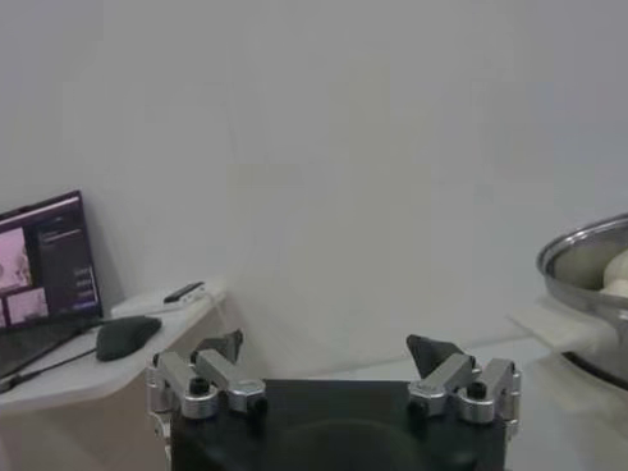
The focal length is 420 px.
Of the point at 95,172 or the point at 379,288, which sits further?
the point at 95,172

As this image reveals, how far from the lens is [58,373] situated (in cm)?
54.7

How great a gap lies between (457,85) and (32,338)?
85.6 cm

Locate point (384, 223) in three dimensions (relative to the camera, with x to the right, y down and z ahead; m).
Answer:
(0.120, -0.021, 0.719)

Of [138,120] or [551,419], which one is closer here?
[551,419]

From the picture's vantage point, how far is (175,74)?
755 millimetres

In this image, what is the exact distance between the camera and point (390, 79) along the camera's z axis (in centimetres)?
68.2

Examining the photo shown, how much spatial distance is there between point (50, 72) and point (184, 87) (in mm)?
287

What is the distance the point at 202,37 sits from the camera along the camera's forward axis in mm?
735

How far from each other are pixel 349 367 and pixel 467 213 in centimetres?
34.3

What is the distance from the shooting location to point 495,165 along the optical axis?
66.9 centimetres

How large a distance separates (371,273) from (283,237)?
169 millimetres

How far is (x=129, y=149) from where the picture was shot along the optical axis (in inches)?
31.28

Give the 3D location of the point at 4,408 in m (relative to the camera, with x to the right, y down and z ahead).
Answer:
(-0.378, 0.211, 0.504)

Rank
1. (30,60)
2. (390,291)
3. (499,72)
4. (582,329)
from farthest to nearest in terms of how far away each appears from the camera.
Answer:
(30,60)
(390,291)
(499,72)
(582,329)

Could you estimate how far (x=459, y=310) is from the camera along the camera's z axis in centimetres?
71.5

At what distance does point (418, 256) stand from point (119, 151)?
1.935 ft

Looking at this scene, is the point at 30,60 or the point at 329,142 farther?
the point at 30,60

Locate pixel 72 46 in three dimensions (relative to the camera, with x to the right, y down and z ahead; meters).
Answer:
(-0.459, -0.357, 0.788)

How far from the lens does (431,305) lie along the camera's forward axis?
0.723 m

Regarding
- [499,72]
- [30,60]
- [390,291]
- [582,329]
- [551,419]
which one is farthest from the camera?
[30,60]

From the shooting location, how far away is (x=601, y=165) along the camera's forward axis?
25.02 inches

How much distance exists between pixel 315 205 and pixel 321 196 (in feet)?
0.063
